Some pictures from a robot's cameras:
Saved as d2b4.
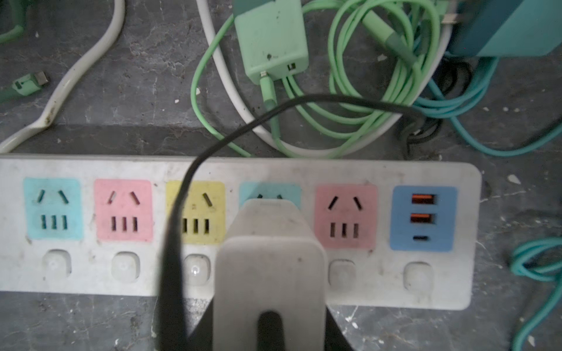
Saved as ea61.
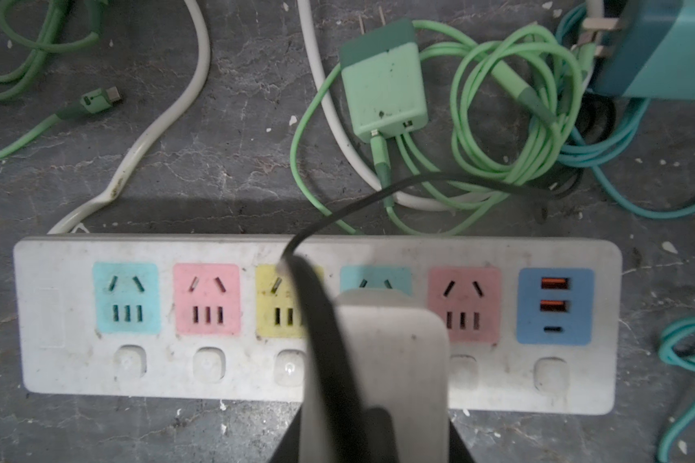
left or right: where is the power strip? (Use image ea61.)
left
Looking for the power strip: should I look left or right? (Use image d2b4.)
right
